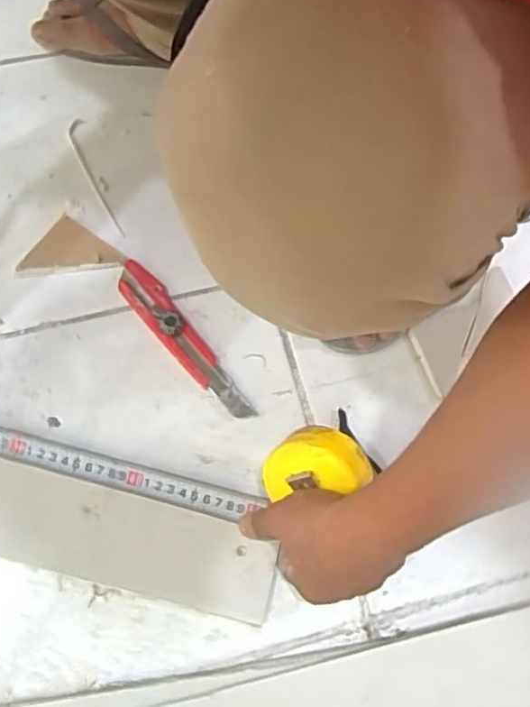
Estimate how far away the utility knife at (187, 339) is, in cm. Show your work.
Edge pixels: (123, 266), (253, 417)
True size across the line of sight ~ 17.5 cm
Size in the image = sqrt((253 - 123)**2 + (417 - 266)**2) = 199 px
Focal length ~ 610 px
Distance = focal length * true size / size in the image = 610 * 17.5 / 199 = 53.6 cm
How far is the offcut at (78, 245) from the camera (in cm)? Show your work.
Edge pixels: (15, 269), (128, 258)
True size across the line of sight ~ 10.2 cm
Size in the image = sqrt((128 - 15)**2 + (269 - 258)**2) = 114 px
Distance = focal length * true size / size in the image = 610 * 10.2 / 114 = 54.6 cm
